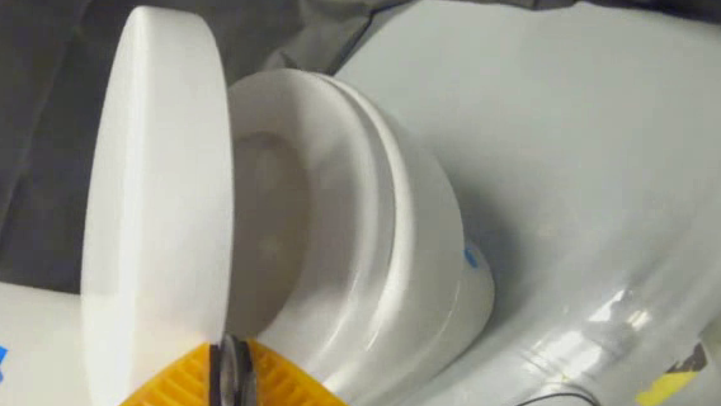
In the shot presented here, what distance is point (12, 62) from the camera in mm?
544

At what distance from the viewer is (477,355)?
509 mm

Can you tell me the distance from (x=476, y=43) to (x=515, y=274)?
477mm

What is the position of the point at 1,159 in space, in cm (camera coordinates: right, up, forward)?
(-77.3, 10.7, 63.9)

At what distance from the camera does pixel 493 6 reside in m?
0.700

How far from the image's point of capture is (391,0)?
0.844 metres

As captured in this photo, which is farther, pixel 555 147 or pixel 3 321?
pixel 555 147

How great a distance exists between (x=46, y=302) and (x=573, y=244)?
73.2 centimetres

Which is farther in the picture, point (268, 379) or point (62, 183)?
point (62, 183)

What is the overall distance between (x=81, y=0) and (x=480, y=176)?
0.829 m

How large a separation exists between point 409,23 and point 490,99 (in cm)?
35.0

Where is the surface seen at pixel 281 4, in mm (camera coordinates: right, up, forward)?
(-150, 519, 822)

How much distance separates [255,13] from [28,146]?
2.073 ft

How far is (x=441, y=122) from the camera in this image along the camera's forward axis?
0.708 metres

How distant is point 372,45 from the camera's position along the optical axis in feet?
3.015

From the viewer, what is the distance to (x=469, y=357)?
0.514m

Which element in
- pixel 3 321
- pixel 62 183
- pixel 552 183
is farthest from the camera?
pixel 62 183

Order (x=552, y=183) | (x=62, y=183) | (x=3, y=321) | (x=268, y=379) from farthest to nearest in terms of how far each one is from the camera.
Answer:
(x=62, y=183) > (x=552, y=183) > (x=3, y=321) > (x=268, y=379)

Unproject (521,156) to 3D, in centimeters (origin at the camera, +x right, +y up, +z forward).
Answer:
(25.0, 7.4, 58.3)

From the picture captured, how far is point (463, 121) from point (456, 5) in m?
0.334

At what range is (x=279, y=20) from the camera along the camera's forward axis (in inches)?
33.57

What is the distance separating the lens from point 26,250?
2.626 feet

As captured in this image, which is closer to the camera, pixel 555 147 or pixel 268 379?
pixel 268 379
